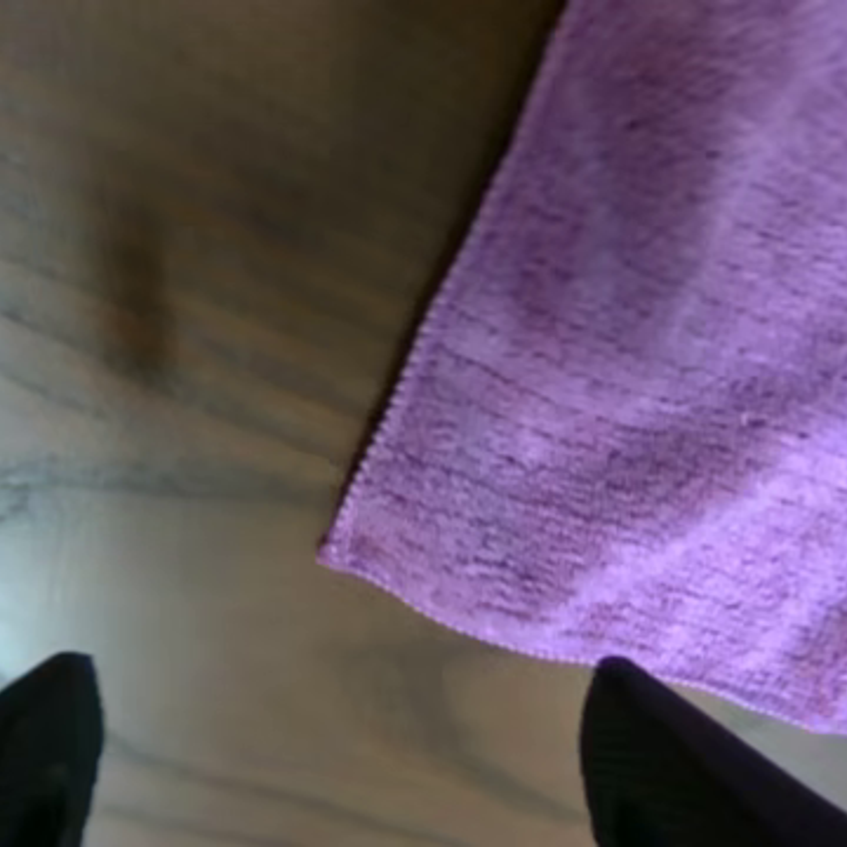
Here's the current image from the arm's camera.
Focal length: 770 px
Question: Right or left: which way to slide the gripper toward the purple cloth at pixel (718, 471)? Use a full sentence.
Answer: With respect to the fingers, the purple cloth at pixel (718, 471) is located on the right.

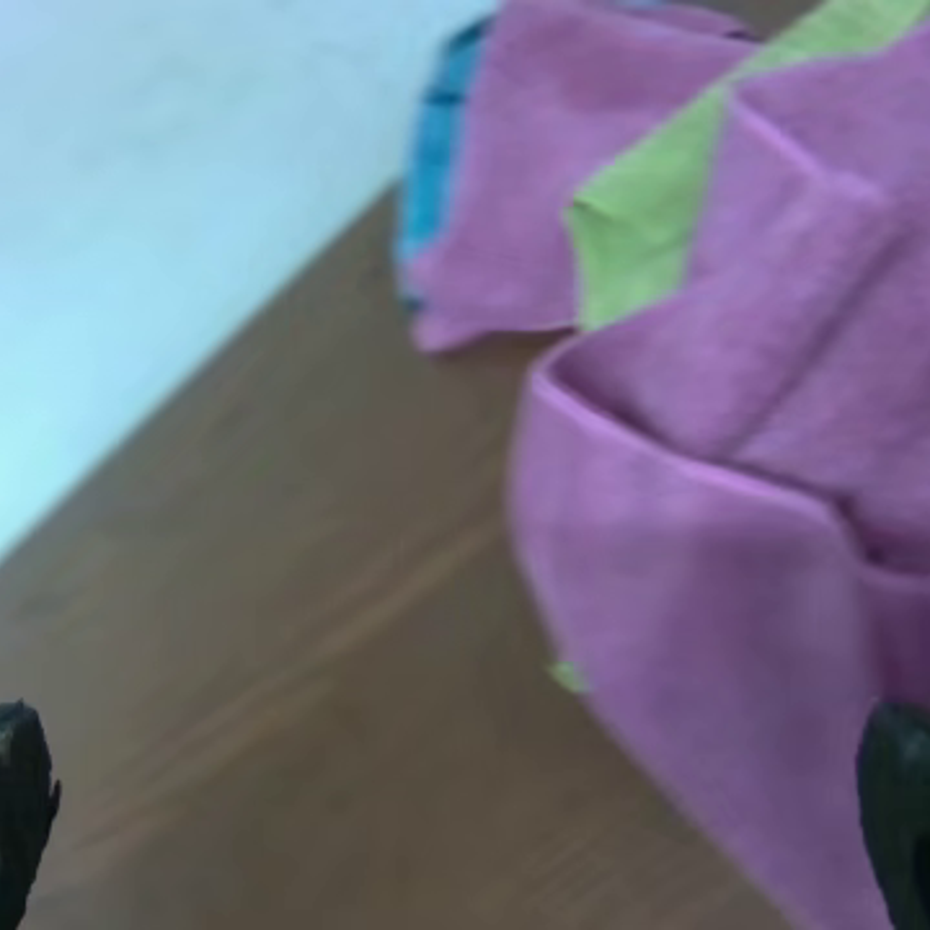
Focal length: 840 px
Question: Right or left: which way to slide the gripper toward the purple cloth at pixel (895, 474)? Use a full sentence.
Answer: With respect to the fingers, the purple cloth at pixel (895, 474) is located on the right.

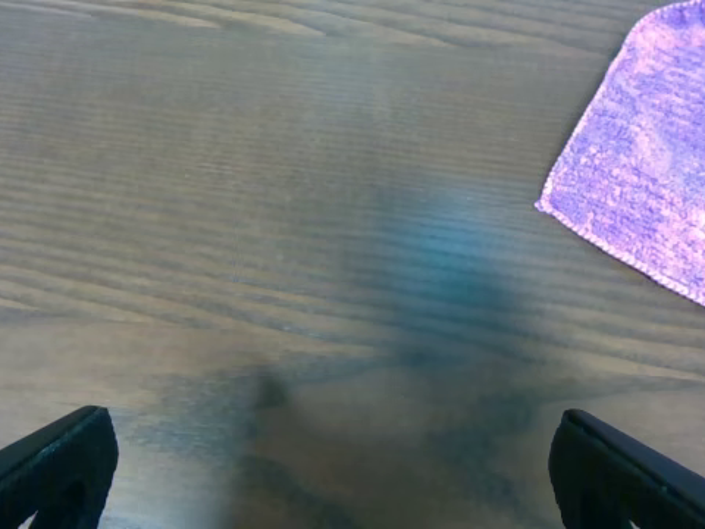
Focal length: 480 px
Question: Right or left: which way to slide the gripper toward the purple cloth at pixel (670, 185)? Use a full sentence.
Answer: With respect to the fingers, the purple cloth at pixel (670, 185) is located on the right.

